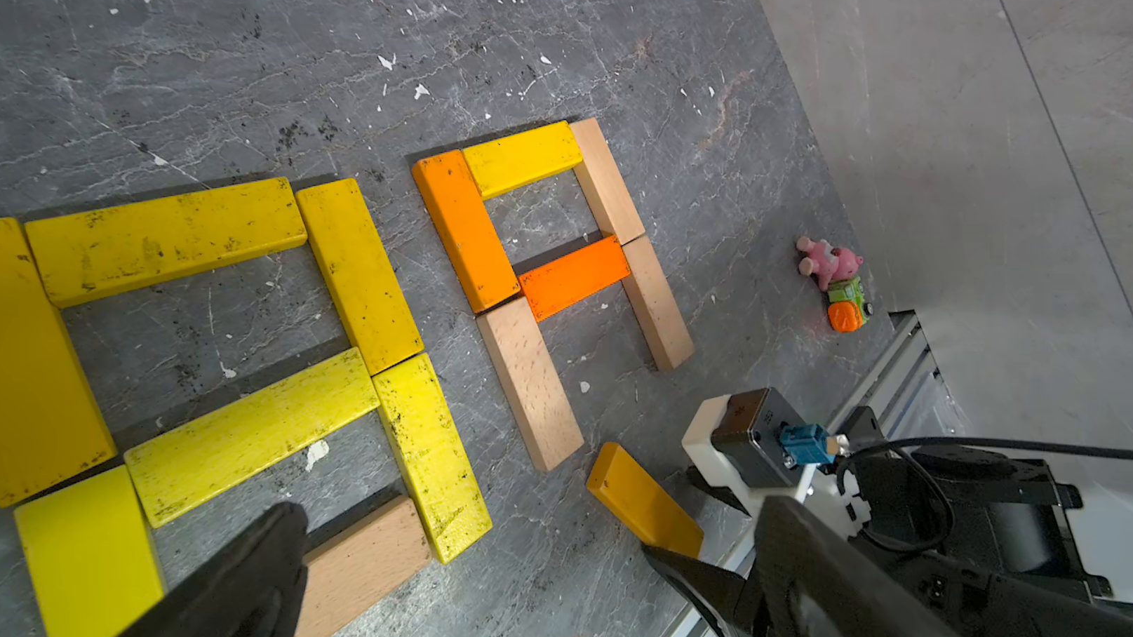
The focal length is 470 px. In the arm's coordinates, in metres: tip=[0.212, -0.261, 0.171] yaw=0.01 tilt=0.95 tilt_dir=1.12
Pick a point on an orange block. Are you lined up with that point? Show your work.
Orange block: at (445, 180)
Where the gripper would land, going straight down: (355, 488)
Offset right in the picture ≈ 0.027 m
Offset up in the picture ≈ 0.152 m
Picture right, in the arm's axes = (cos(yaw), sin(yaw)) = (cos(0.01), sin(0.01)) = (1.000, 0.010)
Picture up, in the arm's axes = (-sin(yaw), cos(yaw)) = (-0.010, 1.000)
Move = offset right · picture right + offset up · picture up = 0.027 · (1.000, 0.010) + 0.152 · (-0.010, 1.000) = (0.025, 0.152) m
New position = tip + move = (0.212, -0.261) + (0.025, 0.152) = (0.237, -0.109) m
Length of the move = √(0.025² + 0.152²) = 0.154 m
Lined up (within 0.02 m)? 0.154 ≥ 0.02, so no
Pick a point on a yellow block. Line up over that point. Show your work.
Yellow block: at (126, 247)
Where the gripper would land, going straight down: (355, 488)
Offset right in the picture ≈ -0.101 m
Offset up in the picture ≈ 0.086 m
Picture right, in the arm's axes = (cos(yaw), sin(yaw)) = (cos(0.01), sin(0.01)) = (1.000, 0.010)
Picture up, in the arm's axes = (-sin(yaw), cos(yaw)) = (-0.010, 1.000)
Move = offset right · picture right + offset up · picture up = -0.101 · (1.000, 0.010) + 0.086 · (-0.010, 1.000) = (-0.102, 0.085) m
New position = tip + move = (0.212, -0.261) + (-0.102, 0.085) = (0.110, -0.176) m
Length of the move = √((-0.102)² + 0.085²) = 0.133 m
Lined up before moving (within 0.02 m)? 0.133 ≥ 0.02, so no
